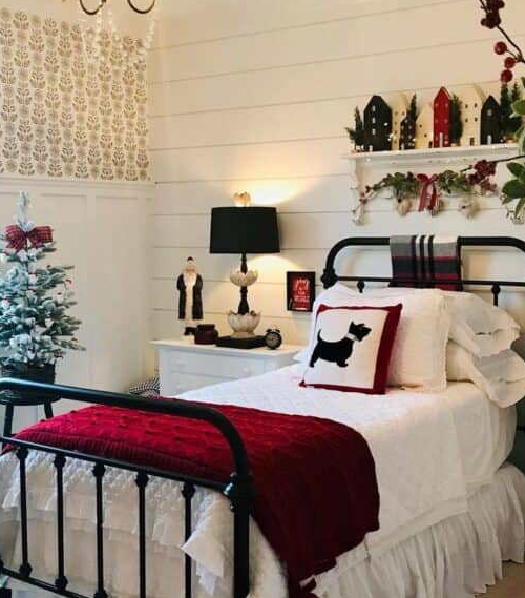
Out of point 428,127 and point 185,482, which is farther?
point 428,127

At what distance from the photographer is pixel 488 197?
3.98 metres

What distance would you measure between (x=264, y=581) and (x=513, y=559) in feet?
5.87

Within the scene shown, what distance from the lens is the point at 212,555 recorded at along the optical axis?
2236mm

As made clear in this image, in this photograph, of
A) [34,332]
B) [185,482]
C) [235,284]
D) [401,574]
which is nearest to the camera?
[185,482]

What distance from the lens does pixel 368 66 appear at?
14.2 ft

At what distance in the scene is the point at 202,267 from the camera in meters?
5.07

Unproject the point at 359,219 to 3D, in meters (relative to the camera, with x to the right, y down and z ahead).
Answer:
(0.49, -0.41, 4.37)

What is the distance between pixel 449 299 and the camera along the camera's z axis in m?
3.62

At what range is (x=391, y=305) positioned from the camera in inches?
142

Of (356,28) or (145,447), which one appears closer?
(145,447)

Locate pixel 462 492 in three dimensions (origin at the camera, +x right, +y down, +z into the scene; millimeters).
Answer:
(738, 714, 3154)

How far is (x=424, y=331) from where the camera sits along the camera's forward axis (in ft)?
11.5

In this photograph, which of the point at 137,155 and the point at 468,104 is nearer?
the point at 468,104

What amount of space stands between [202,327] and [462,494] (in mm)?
1927

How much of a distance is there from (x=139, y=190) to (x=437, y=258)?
198 centimetres

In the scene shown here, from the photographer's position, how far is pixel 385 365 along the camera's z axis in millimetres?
3426

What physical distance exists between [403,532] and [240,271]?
7.01 ft

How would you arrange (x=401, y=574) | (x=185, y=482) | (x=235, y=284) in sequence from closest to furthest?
(x=185, y=482) → (x=401, y=574) → (x=235, y=284)

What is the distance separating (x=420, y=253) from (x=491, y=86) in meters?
0.83

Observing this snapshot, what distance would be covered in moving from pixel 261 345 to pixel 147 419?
6.01ft

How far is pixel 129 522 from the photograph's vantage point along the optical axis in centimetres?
253

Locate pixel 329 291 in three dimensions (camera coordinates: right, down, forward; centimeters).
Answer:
(31, -3, 400)
